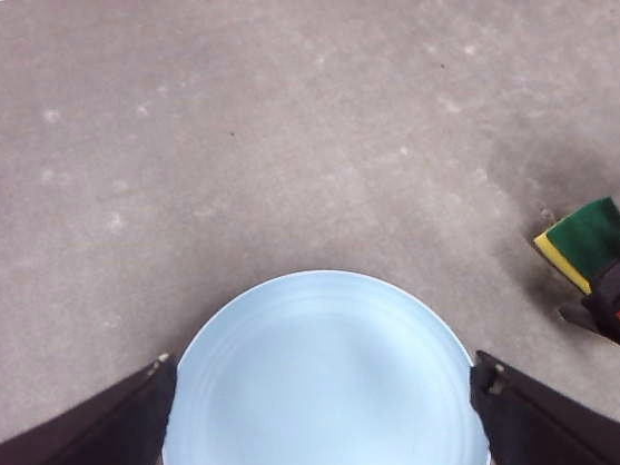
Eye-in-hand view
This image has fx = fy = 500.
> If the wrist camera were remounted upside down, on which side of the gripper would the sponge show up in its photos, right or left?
left
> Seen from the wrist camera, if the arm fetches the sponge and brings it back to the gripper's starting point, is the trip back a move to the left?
yes
